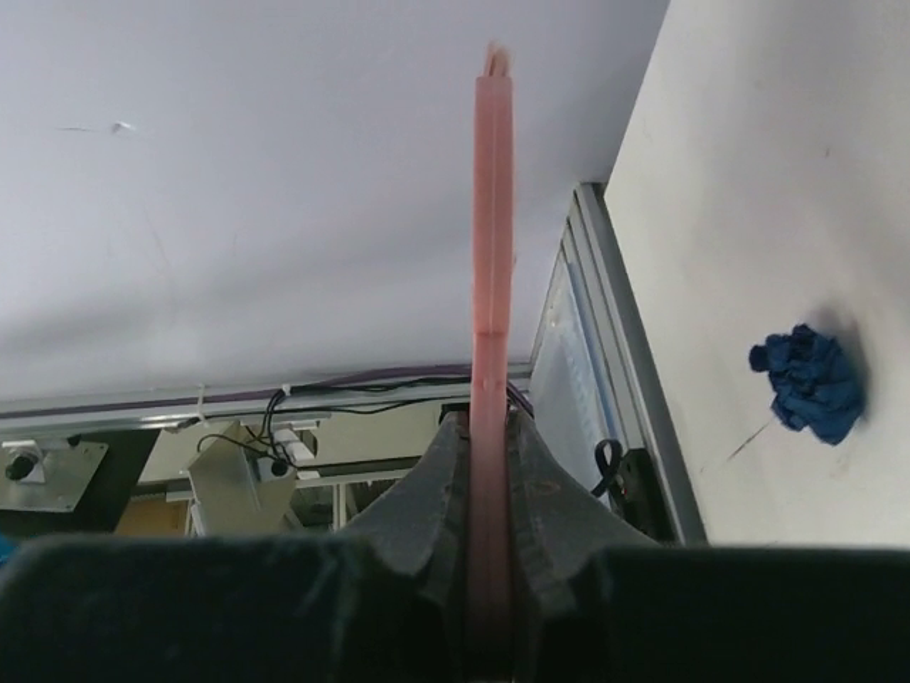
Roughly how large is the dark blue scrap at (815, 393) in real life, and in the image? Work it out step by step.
True size ≈ 3.7 cm
Edges: (786, 334), (839, 441)
Size in pixels = √((839 - 786)² + (441 - 334)²) = 119 px
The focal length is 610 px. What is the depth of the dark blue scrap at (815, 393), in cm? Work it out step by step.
Distance from the camera = focal length · true size / size in pixels = 610 · 3.7 / 119 = 19.0 cm
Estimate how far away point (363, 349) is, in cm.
64.8
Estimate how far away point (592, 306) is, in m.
0.45
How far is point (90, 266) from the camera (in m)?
0.49
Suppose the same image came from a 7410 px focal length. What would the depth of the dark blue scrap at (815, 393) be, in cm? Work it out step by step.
Distance from the camera = focal length · true size / size in pixels = 7410 · 3.7 / 119 = 230.4 cm
